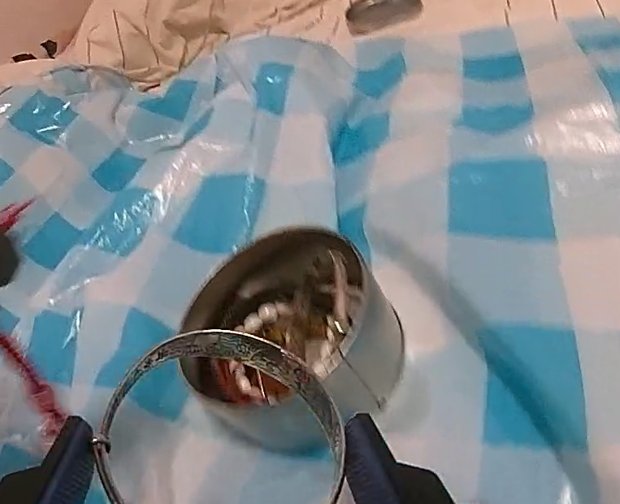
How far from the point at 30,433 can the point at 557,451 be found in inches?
11.95

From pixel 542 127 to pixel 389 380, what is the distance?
0.180m

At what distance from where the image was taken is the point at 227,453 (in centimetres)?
22.7

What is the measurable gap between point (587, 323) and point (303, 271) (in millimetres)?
142

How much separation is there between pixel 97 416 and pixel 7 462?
106 mm

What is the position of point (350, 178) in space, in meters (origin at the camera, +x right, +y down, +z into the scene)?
(0.028, -0.049, 0.333)

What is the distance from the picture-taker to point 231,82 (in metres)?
0.436

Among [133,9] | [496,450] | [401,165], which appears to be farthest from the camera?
[133,9]

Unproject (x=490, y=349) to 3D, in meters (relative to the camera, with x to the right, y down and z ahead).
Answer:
(0.077, 0.039, 0.199)

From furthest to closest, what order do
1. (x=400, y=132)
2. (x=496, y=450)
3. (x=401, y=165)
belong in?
(x=400, y=132)
(x=401, y=165)
(x=496, y=450)

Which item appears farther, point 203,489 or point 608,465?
point 203,489

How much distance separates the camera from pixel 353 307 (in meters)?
0.209

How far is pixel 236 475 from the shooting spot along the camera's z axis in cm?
21.6

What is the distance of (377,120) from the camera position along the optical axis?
14.90 inches

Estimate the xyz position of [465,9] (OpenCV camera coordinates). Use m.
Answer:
(0.192, -0.284, 0.522)

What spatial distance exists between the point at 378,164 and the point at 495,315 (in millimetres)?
152

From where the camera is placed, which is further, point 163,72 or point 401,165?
point 163,72

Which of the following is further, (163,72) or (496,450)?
(163,72)

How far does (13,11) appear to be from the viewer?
2.415 feet

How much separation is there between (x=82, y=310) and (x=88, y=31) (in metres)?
0.576

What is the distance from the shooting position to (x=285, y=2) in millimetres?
718

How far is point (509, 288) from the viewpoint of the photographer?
0.207m

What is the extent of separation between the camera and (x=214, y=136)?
14.98 inches
